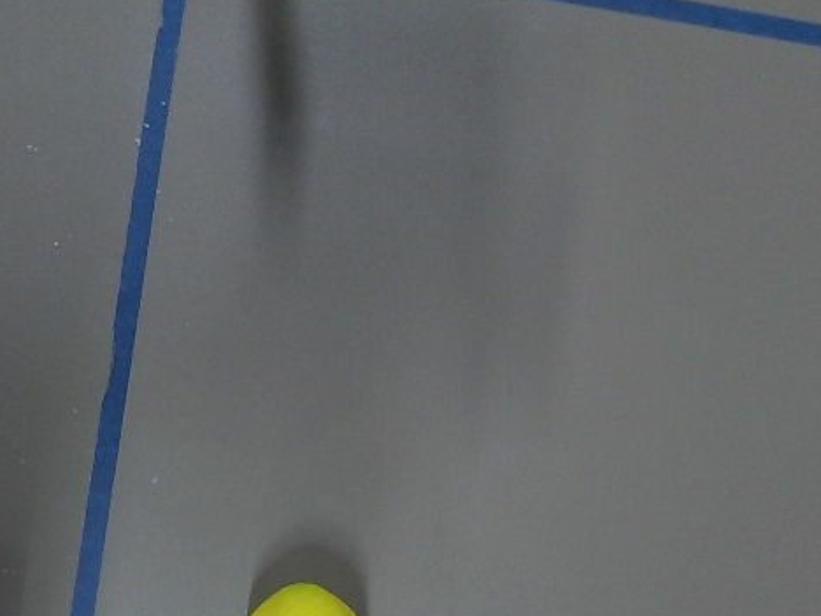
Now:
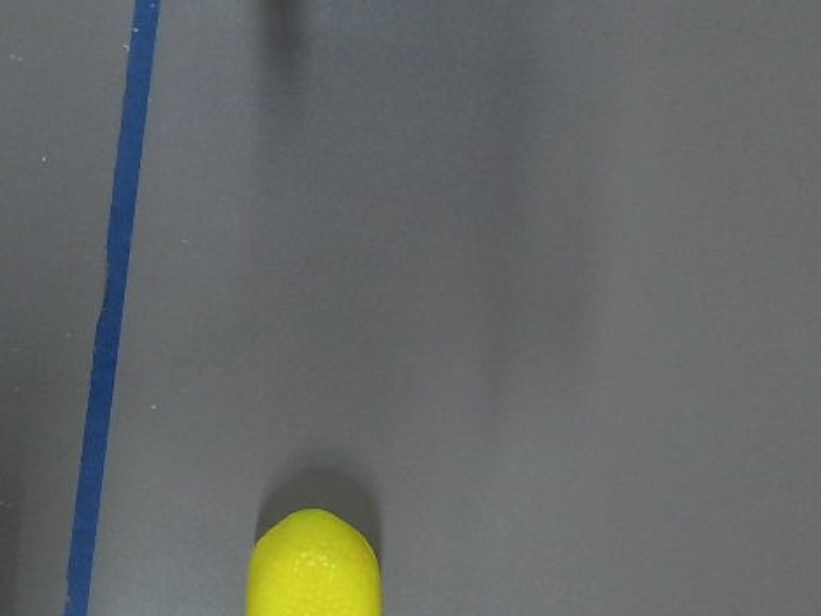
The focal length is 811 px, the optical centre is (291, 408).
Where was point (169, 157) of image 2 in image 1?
[175, 245]
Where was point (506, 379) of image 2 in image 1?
[488, 461]
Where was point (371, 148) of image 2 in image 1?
[365, 242]
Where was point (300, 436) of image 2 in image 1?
[294, 511]
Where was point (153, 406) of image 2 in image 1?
[154, 480]
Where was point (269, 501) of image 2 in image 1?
[263, 573]
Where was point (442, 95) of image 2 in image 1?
[433, 195]
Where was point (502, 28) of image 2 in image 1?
[489, 135]
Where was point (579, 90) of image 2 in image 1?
[560, 193]
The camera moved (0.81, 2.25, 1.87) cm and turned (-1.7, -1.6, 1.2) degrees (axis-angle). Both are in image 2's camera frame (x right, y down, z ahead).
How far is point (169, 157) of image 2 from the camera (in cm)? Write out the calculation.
In image 1: (175, 245)
Lens distortion: small
With the camera's turn undone = (175, 245) rotated by (1.7, 1.6, -1.2) degrees = (194, 223)
Disparity in y = 223 - 157 = 66 px
Pixels from centre = 223 - 408 = -185 px
Depth = (focal length * move down - pixels from centre * move ahead) / disparity = (811 * 2.25 - (-185) * 1.87) / 66 = (1824.75 - (-345.95)) / 66 = 2170.7 / 66 = 32.9 cm
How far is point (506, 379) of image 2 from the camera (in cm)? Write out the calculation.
In image 1: (488, 461)
Lens distortion: small
With the camera's turn undone = (488, 461) rotated by (1.7, 1.6, -1.2) degrees = (513, 433)
Disparity in y = 433 - 379 = 54 px
Pixels from centre = 433 - 408 = 25 px
Depth = (focal length * move down - pixels from centre * move ahead) / disparity = (811 * 2.25 - 25 * 1.87) / 54 = (1824.75 - 46.75) / 54 = 1778 / 54 = 32.9 cm
